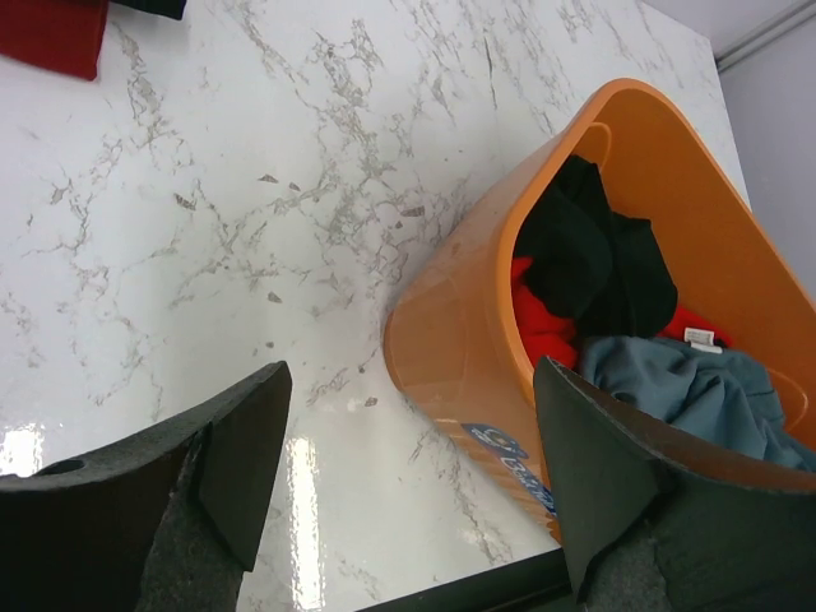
**Checking alignment with the cloth at pixel x=718, y=398: does the arm go left or right?**
right

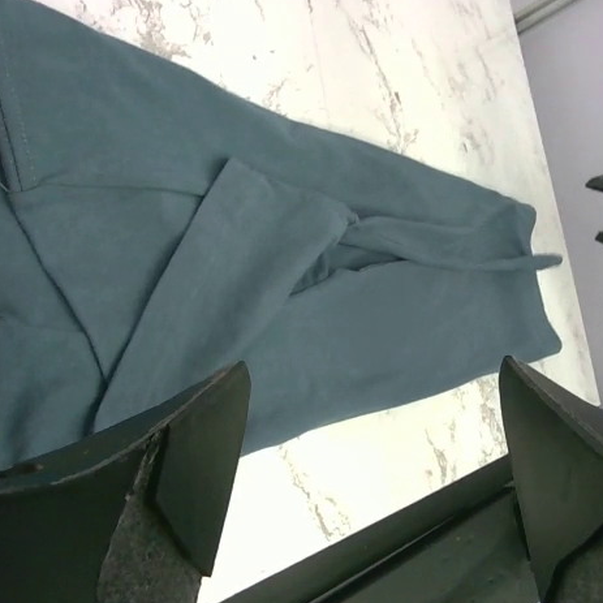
**Checking alignment with the cloth at pixel x=177, y=231: does the arm go left or right?**
left

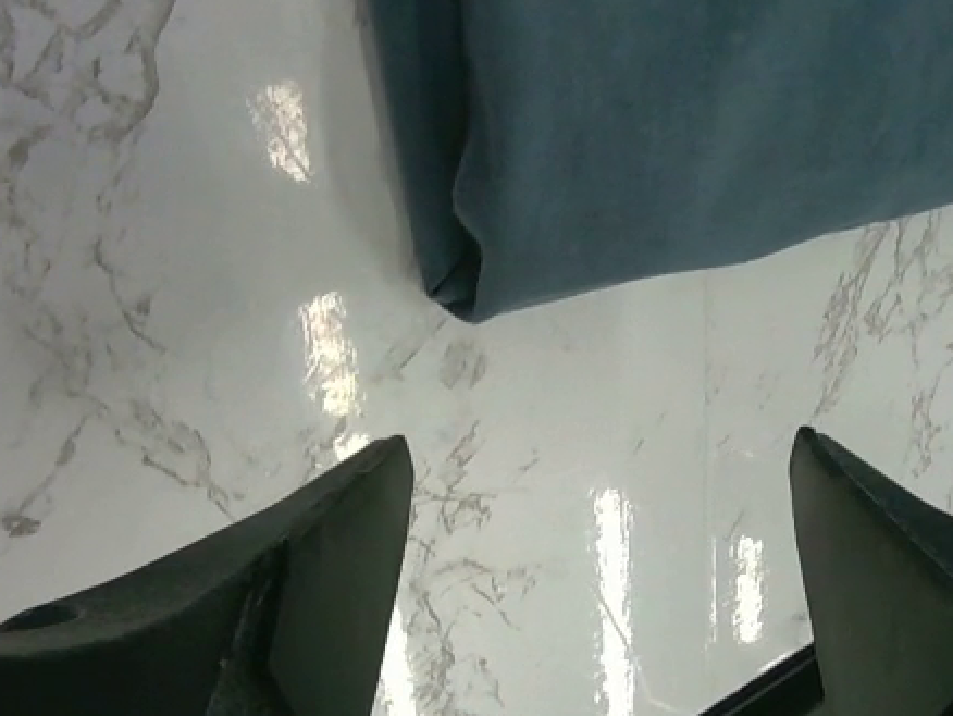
**Checking alignment with the slate blue-grey t-shirt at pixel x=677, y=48: does the arm go left or right?**
right

